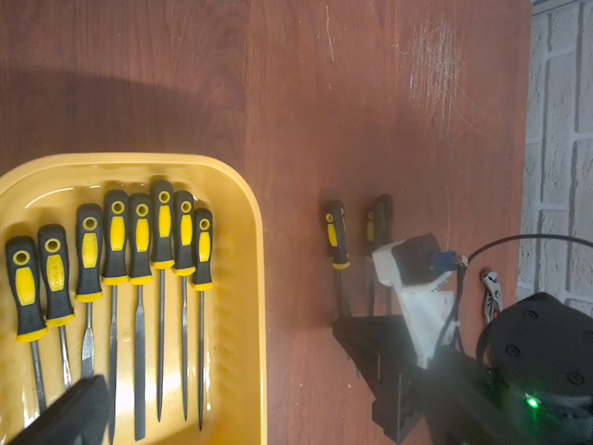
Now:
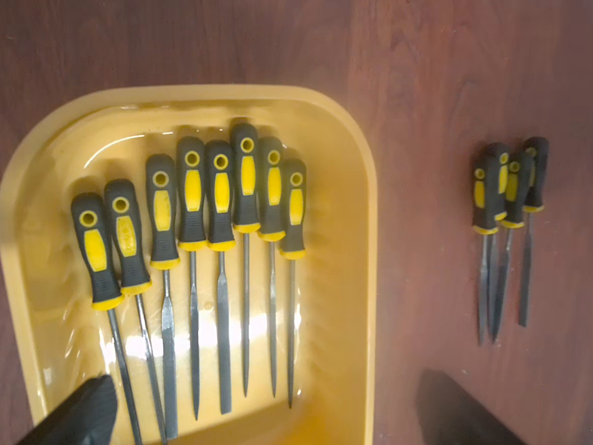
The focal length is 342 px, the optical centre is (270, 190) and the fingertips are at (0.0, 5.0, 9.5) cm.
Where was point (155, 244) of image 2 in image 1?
[81, 279]
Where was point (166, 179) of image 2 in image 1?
[95, 224]
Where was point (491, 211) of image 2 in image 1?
[345, 249]
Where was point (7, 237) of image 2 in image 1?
out of view
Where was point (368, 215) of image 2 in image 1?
[258, 249]
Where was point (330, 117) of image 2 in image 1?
[228, 178]
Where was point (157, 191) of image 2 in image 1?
[86, 233]
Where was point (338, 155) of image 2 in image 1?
[237, 206]
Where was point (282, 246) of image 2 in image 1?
[192, 279]
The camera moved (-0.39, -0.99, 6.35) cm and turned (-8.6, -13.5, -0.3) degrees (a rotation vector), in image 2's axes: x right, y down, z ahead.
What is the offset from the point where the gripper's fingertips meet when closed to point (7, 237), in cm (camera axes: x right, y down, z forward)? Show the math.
In image 1: out of view, so can't triangulate
Depth by eye: about 12.7 cm
Right of the camera = (x - centre x) * depth / focal length = (7 - 270) * 12.7 / 342 = -9.8 cm
Down from the camera = (y - centre y) * depth / focal length = (237 - 190) * 12.7 / 342 = 1.7 cm
Offset = (right, down, depth) - fingertips = (-9.8, 1.7, 12.7) - (0.0, 5.0, 9.5) = (-9.8, -3.3, 3.2) cm
Between the fingers? no
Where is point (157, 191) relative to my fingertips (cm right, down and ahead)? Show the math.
In image 1: (86, 233)
Lens distortion: small
Without the rotation = (86, 233) rotated by (8.6, 13.5, 0.3) degrees = (181, 179)
Shift in x = 181 - 157 = 24 px
Pixels from centre = 181 - 270 = -89 px
Depth = (focal length * move right - pixels from centre * move ahead) / shift = (342 * (-0.39) - (-89) * 6.35) / 24 = (-133.38 - (-565.15)) / 24 = 431.77 / 24 = 18.0 cm
Right of the camera = (x - centre x) * depth / focal length = (157 - 270) * 18.0 / 342 = -5.9 cm
Down from the camera = (y - centre y) * depth / focal length = (191 - 190) * 18.0 / 342 = 0.1 cm
Offset = (right, down, depth) - fingertips = (-5.9, 0.1, 18.0) - (0.0, 5.0, 9.5) = (-5.9, -4.9, 8.5) cm
Between the fingers? no
